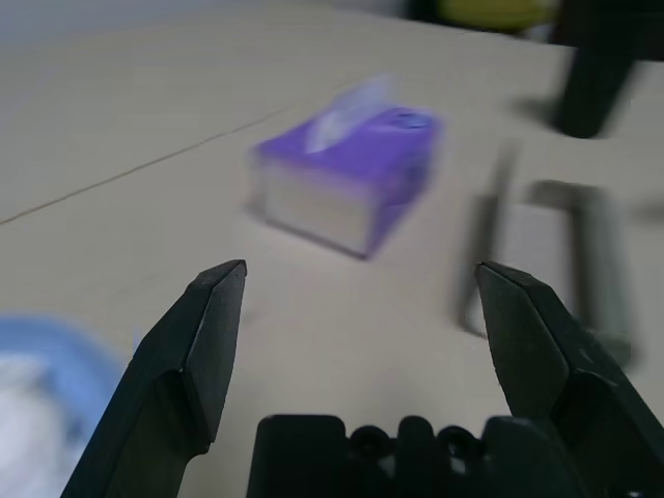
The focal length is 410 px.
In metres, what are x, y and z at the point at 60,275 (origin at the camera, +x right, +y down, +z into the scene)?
(-0.185, 0.017, 0.278)

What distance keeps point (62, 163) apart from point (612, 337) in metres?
0.47

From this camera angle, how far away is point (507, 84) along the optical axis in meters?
0.56

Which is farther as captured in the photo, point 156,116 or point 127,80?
point 127,80

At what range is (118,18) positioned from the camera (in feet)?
2.86

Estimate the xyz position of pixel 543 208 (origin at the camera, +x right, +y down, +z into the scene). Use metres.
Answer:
(0.170, -0.034, 0.325)

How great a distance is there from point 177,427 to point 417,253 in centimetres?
22.9

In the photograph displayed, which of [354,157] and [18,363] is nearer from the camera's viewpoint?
[18,363]

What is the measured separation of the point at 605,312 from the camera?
8.23 inches

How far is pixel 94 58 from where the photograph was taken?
0.70m

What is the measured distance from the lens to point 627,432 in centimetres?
6.6

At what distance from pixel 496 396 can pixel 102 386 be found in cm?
18.5

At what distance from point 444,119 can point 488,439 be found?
457 mm

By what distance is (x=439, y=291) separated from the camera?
0.26 m

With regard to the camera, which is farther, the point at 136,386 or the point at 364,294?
the point at 364,294

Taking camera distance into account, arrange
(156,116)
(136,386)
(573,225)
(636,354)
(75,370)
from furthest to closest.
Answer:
1. (156,116)
2. (573,225)
3. (636,354)
4. (75,370)
5. (136,386)

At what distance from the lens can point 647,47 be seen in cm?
36.4

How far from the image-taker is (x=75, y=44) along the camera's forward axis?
2.581 ft

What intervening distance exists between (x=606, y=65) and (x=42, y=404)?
487 mm

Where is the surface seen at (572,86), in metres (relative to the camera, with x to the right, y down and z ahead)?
(0.241, -0.164, 0.403)

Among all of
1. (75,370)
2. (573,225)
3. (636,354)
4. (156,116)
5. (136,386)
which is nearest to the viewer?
(136,386)

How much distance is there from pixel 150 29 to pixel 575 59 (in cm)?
83.9

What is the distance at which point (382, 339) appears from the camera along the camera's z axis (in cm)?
23.2
